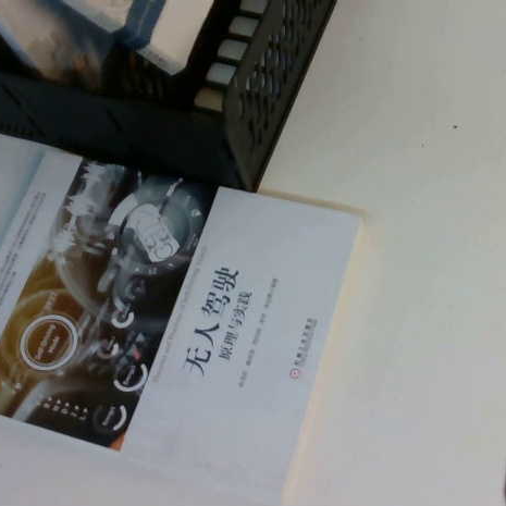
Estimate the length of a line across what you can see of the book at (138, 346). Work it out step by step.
Physical size ≈ 19.4 cm
Opposite edges: (110, 452), (184, 180)
Apparent size = √((184 - 110)² + (452 - 180)²) = 282 px
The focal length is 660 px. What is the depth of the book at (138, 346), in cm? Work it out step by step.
Distance = focal length · physical size / apparent size = 660 · 19.4 / 282 = 45.4 cm
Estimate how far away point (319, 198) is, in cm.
46.8
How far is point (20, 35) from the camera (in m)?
0.421
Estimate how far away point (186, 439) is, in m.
0.408
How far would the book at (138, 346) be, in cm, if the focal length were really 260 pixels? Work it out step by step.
Distance = focal length · physical size / apparent size = 260 · 19.4 / 282 = 17.9 cm
